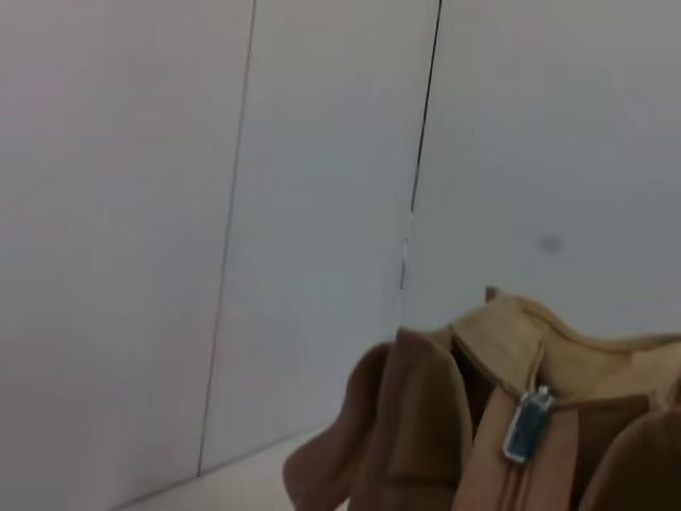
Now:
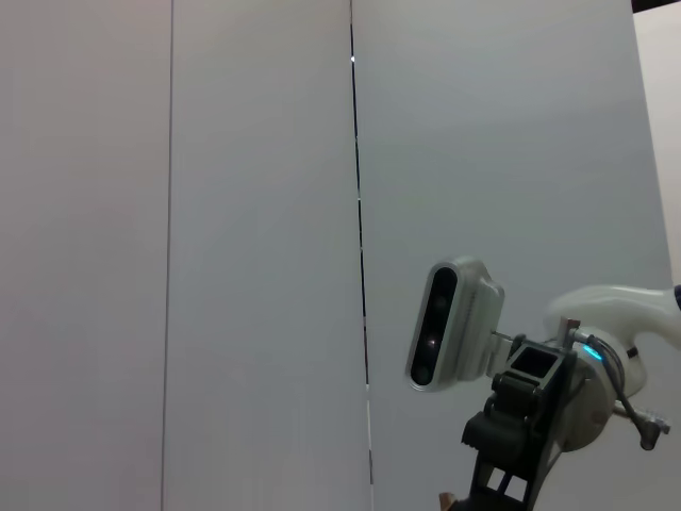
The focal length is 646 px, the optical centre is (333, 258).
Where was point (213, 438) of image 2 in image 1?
[272, 220]
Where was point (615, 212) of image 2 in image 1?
out of view
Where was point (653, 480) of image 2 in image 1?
[672, 327]
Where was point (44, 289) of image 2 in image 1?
[136, 43]
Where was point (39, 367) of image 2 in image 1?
[129, 121]
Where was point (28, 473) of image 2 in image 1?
[115, 216]
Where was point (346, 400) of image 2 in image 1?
[391, 212]
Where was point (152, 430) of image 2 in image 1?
[221, 201]
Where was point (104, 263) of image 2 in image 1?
[192, 28]
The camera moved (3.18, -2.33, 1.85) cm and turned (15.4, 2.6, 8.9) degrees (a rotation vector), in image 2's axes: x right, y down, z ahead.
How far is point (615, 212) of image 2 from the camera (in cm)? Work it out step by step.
Match in image 1: out of view, so can't triangulate
Depth by eye ~ 81.3 cm
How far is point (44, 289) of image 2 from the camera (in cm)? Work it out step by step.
Match in image 1: (136, 43)
Lens distortion: small
Corrected for the turn = (136, 43) rotated by (-15.4, -2.6, -8.9) degrees = (96, 255)
Shift in x = 96 - 44 = 52 px
Pixels from centre = 96 - 333 = -237 px
Depth = (focal length * move right - pixels from centre * move ahead) / shift = (646 * 3.18 - (-237) * 1.85) / 52 = (2054.28 - (-438.45)) / 52 = 2492.73 / 52 = 47.9 cm
